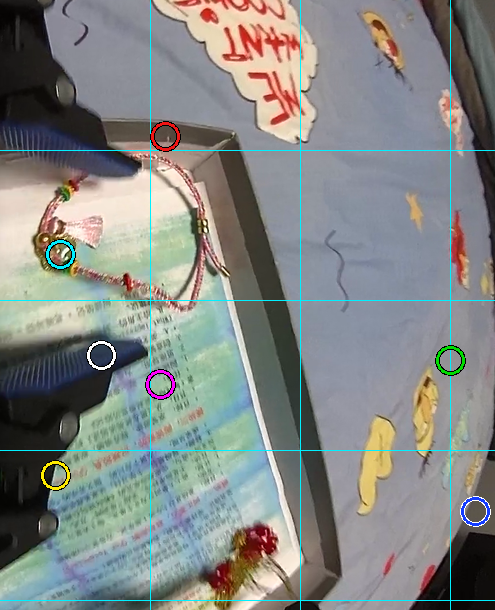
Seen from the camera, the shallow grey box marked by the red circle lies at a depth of 126 mm.
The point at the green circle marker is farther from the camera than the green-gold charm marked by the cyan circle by 335 mm.
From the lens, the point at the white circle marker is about 99 mm away.
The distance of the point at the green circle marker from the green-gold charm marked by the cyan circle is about 508 mm.
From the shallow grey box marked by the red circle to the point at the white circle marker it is 87 mm.
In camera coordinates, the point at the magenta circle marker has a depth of 149 mm.
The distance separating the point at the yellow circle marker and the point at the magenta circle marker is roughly 62 mm.
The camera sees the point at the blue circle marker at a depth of 1288 mm.
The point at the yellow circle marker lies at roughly 115 mm from the camera.
